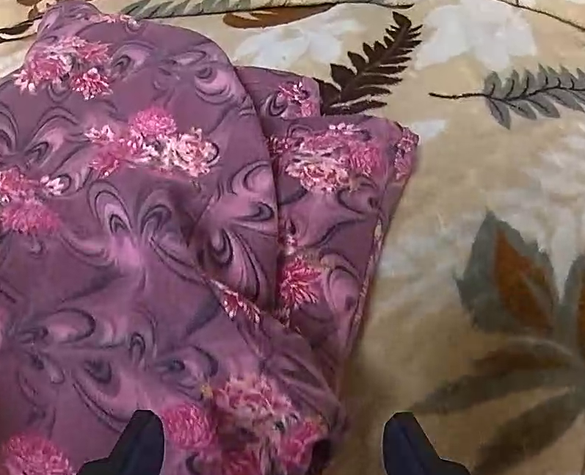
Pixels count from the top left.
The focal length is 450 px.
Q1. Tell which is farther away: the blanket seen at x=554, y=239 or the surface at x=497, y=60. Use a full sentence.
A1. In terms of distance to the camera, between the blanket seen at x=554, y=239 and the surface at x=497, y=60 the larger belongs to the surface at x=497, y=60.

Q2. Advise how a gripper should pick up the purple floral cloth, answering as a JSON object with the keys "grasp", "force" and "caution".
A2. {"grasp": "pinch a folded edge of the cloth", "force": "gentle but firm enough to stop it slipping", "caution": "avoid catching the bedding-like cloth underneath"}

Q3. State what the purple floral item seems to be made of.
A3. Soft woven fabric

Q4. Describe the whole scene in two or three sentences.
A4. A loosely folded purple cloth with pink flowers and dark swirls lies on the left, on top of a cream cloth patterned with leaves. Two dark gripper tips show at the bottom edge of the view.

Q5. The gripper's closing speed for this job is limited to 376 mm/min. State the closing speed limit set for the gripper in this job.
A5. The gripper's closing speed is limited to 376 mm/min.

